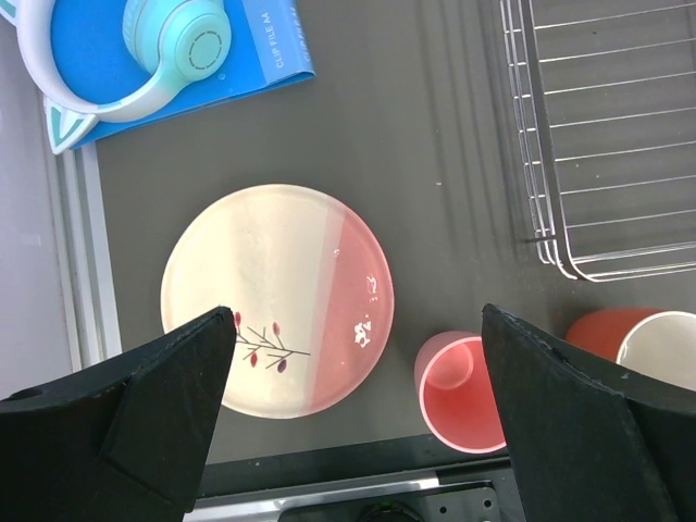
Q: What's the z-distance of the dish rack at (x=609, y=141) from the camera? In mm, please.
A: I'd estimate 390 mm.
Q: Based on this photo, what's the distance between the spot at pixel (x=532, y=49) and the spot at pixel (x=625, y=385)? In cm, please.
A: I'd say 31.9 cm.
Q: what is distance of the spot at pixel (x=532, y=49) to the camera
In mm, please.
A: Depth: 323 mm.
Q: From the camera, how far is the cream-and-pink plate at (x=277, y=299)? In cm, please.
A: Roughly 38.6 cm from the viewpoint.
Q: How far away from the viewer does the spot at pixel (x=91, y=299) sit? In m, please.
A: Estimated at 0.400 m.
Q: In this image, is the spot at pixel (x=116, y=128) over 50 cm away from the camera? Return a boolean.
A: False
